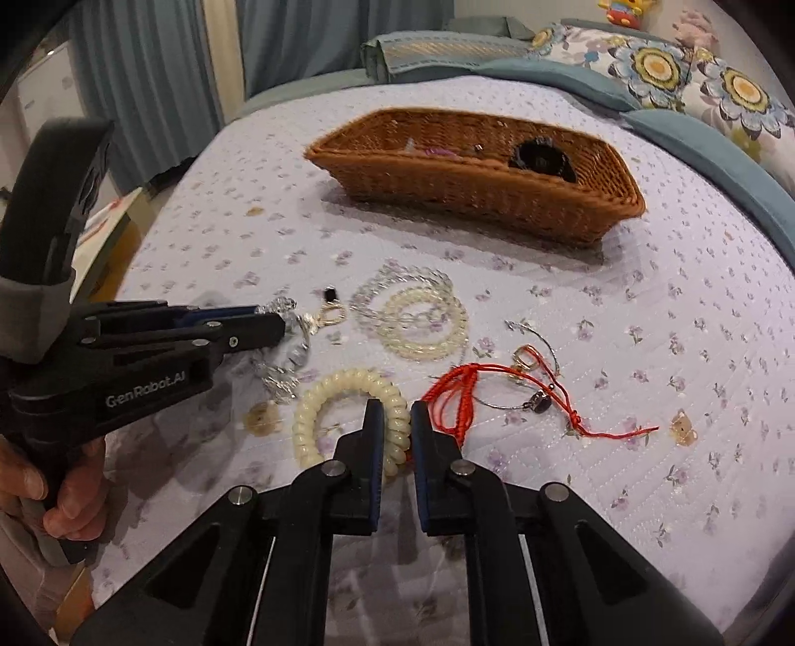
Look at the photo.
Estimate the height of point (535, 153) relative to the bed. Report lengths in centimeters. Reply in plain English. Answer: It's 5.0 cm up.
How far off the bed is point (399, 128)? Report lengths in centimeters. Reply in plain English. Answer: Its height is 4.2 cm.
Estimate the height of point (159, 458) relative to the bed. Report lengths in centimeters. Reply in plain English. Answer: It's 0.0 cm up.
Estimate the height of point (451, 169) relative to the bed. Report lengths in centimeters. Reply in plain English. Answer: It's 5.6 cm up.
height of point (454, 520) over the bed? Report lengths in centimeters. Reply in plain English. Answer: Its height is 4.9 cm.
